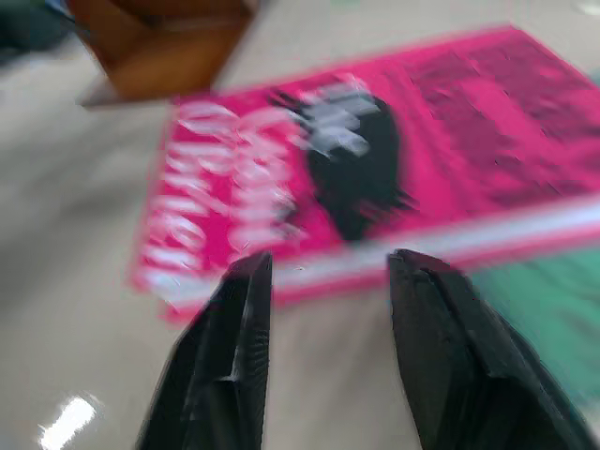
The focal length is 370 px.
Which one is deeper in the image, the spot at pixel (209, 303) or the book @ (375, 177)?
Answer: the book @ (375, 177)
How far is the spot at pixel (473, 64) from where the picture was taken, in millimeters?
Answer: 221 mm
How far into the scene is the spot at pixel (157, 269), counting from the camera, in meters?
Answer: 0.171 m
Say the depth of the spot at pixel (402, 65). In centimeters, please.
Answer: 23.7 cm
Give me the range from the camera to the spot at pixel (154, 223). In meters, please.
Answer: 0.188 m
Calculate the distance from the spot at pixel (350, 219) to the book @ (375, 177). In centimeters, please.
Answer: 2.8 cm
